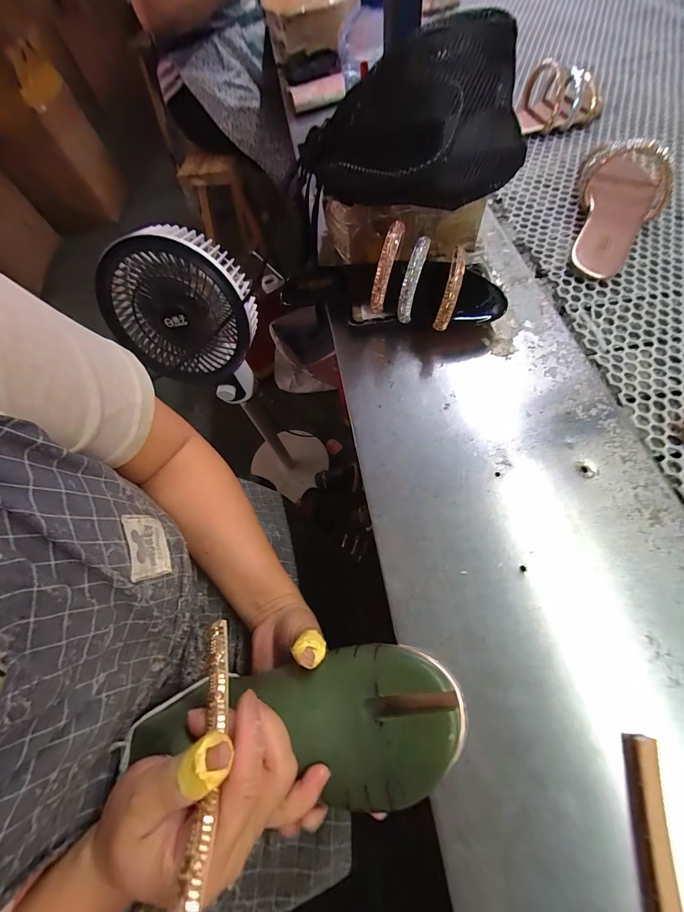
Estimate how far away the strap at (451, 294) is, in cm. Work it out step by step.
Endpoints: (463, 248), (439, 331)
Real span ≈ 8.3 cm
Apparent span = √((463 − 439)² + (331 − 248)²) = 86 px
Focal length ≈ 330 px
Depth = focal length × real span / apparent span = 330 × 8.3 / 86 = 31.8 cm
